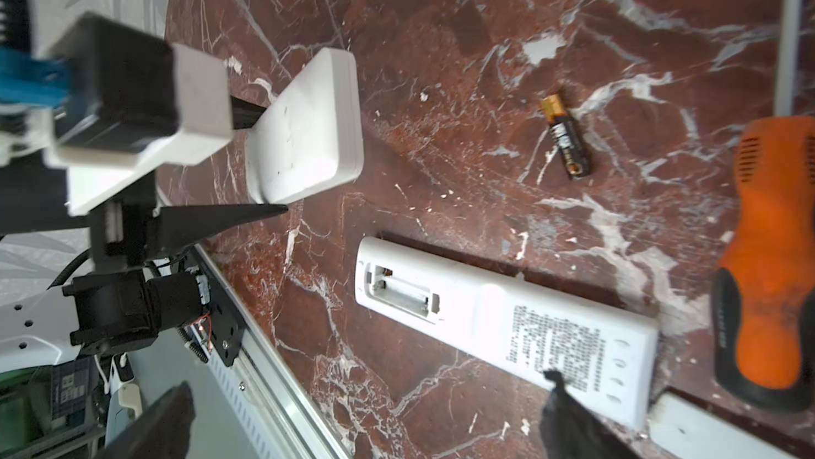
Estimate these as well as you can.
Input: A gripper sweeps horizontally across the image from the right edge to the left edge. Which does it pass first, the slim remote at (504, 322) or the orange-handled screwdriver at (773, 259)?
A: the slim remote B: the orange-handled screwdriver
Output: B
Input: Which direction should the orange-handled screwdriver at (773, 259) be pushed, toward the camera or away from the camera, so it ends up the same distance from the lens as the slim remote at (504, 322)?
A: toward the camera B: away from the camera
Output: B
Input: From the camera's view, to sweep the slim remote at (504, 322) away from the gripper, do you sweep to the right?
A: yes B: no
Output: A
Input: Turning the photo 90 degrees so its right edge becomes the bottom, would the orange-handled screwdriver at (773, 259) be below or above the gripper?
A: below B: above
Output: A
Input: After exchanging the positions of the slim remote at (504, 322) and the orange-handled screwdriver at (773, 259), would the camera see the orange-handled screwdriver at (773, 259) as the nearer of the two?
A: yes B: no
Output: B
